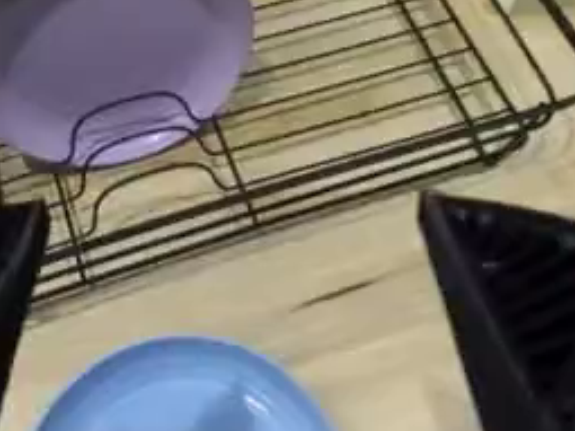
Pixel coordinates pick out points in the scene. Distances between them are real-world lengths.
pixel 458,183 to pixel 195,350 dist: 20.7 centimeters
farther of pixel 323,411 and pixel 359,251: pixel 359,251
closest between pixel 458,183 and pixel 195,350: pixel 195,350
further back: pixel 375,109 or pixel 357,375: pixel 375,109
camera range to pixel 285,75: 58.2 centimeters
